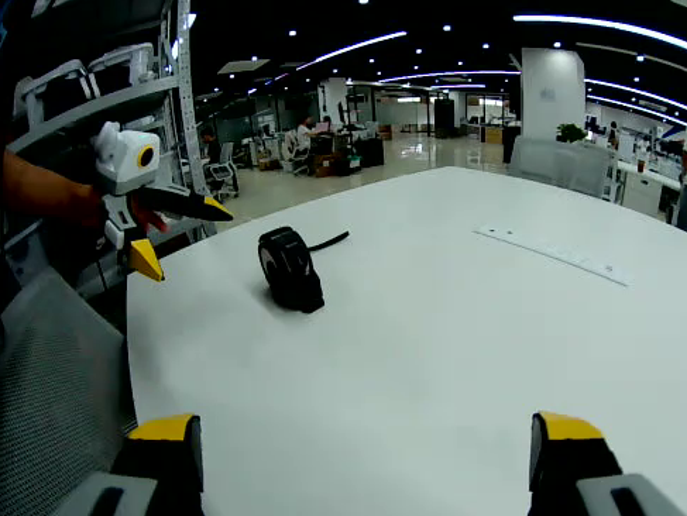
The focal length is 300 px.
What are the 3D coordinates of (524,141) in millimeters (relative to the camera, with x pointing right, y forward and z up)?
(802, 1103, 548)

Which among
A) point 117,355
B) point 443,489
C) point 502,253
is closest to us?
point 443,489

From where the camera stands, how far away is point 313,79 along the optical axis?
591.3cm

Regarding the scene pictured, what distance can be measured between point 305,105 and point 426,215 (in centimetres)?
657.6

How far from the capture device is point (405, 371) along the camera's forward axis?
0.827ft

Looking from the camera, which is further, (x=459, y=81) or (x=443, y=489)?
(x=459, y=81)

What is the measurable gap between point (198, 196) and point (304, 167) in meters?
5.179

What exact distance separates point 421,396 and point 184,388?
232 mm

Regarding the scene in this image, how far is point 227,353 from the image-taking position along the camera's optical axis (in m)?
0.298

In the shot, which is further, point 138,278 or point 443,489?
point 138,278

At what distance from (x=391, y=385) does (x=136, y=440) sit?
21.0 centimetres

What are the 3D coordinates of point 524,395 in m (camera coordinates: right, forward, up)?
(0.153, 0.202, -0.117)

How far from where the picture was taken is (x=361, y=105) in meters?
5.912

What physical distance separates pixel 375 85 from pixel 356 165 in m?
2.420

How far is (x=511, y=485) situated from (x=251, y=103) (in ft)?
23.769

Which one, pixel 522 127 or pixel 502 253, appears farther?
pixel 522 127

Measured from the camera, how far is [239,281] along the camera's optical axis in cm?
44.1

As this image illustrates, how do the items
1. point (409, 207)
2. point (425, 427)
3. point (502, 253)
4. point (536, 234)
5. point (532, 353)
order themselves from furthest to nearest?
point (409, 207) → point (536, 234) → point (502, 253) → point (532, 353) → point (425, 427)

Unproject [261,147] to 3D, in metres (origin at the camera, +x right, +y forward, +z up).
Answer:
(-1.803, 6.035, 2.415)

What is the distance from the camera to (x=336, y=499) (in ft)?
0.497

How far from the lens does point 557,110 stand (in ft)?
12.517

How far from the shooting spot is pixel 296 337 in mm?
312

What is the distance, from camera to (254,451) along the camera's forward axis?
0.190 meters
